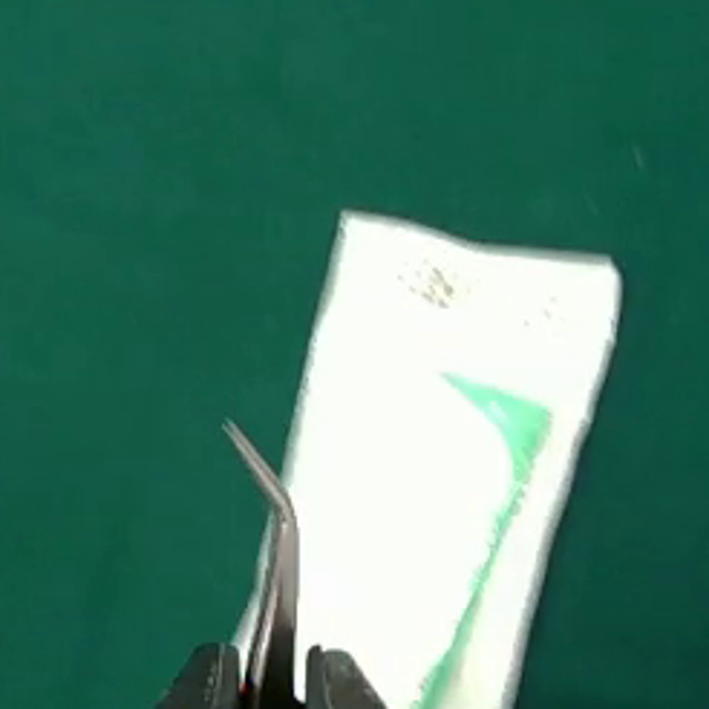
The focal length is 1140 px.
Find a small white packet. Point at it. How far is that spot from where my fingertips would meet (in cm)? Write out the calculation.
Where the fingertips would meet: pixel (254, 655), depth ≈ 14.9 cm
Small white packet: pixel (471, 474), depth ≈ 23.1 cm
Ahead = object depth - fingertip depth = 23.1 - 14.9 = 8.2 cm
Right of the fingertips ≈ 4.2 cm
Down from the fingertips ≈ -2.6 cm
Distance = sqrt(ahead^2 + right^2 + down^2) = sqrt(8.2^2 + 4.2^2 + (-2.6)^2) = 9.6 cm
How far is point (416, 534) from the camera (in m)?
0.232
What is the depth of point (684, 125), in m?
0.227
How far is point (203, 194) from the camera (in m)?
0.256
